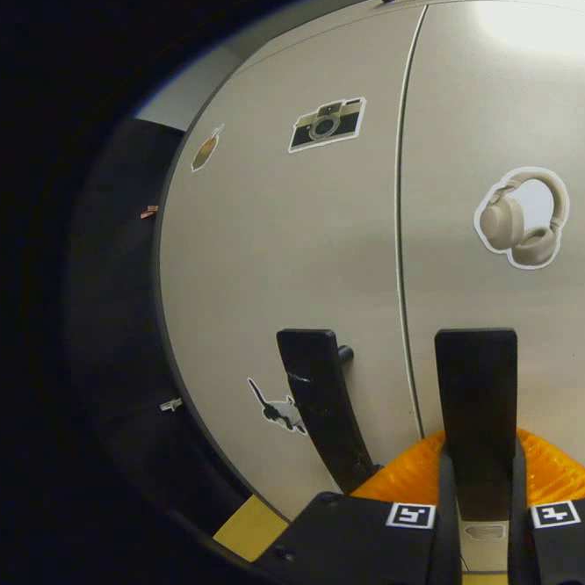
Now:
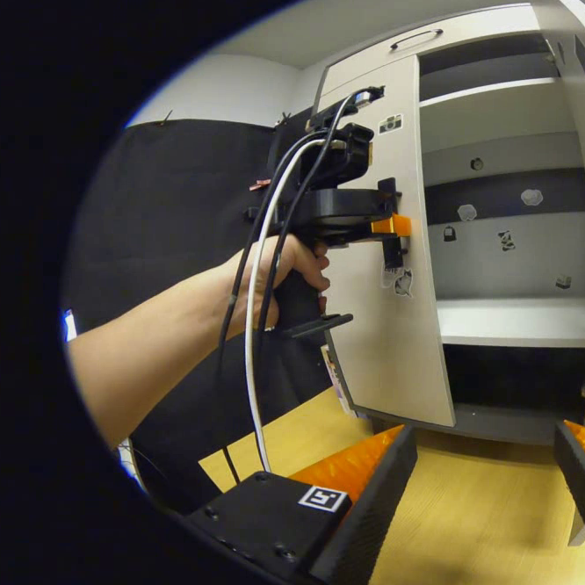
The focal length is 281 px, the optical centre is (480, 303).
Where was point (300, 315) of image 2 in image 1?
moved
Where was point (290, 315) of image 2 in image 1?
moved
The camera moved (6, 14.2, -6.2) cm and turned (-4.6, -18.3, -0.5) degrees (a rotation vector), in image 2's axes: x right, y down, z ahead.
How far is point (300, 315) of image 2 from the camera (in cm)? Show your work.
Match in image 1: it moved, so can't triangulate
Estimated depth ≈ 23.0 cm
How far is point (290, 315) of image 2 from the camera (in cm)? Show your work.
Match in image 1: it moved, so can't triangulate
Estimated depth ≈ 22.1 cm
